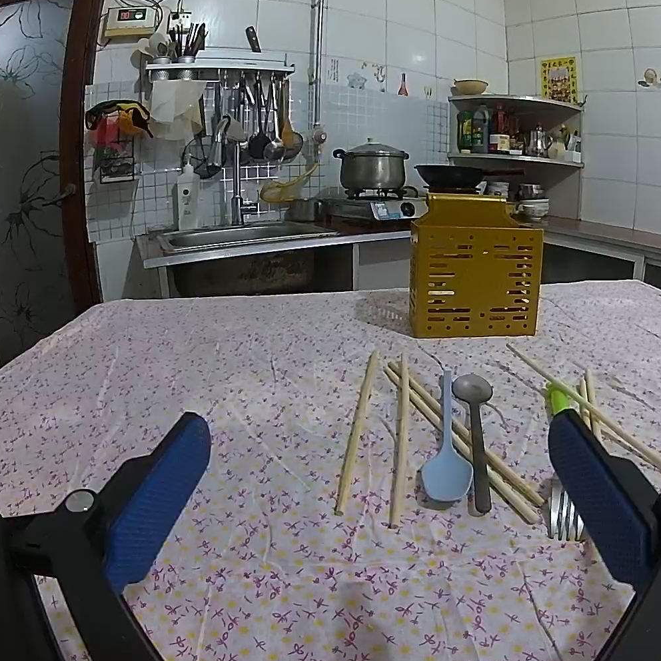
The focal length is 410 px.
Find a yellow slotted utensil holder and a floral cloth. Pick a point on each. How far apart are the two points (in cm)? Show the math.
Yellow slotted utensil holder: at (476, 276), depth ≈ 45.4 cm
Floral cloth: at (244, 383), depth ≈ 35.6 cm
Offset in the image plane ≈ 25.3 cm
Depth offset = 45.4 - 35.6 = 9.8 cm
Total distance = √(offset in the image plane² + depth offset²) = √(25.3² + 9.8²) = 27.1 cm
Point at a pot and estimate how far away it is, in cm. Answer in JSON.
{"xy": [374, 170], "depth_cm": 140.8}
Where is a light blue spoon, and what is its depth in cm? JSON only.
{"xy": [446, 470], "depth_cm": 24.2}
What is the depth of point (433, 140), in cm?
200.4
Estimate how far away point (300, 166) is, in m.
1.615
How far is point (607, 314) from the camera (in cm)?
53.2
